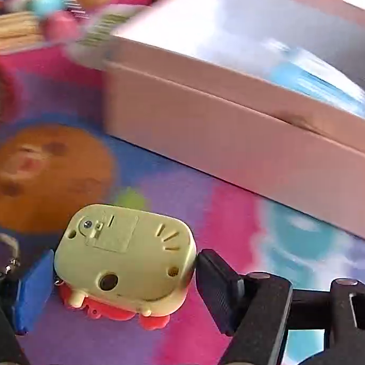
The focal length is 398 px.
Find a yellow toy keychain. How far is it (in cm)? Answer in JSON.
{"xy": [126, 256], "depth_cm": 13.1}
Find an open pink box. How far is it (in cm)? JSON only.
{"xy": [278, 155], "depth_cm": 19.2}
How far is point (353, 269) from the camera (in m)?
0.178
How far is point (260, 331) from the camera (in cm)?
6.8
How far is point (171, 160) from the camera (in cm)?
23.3
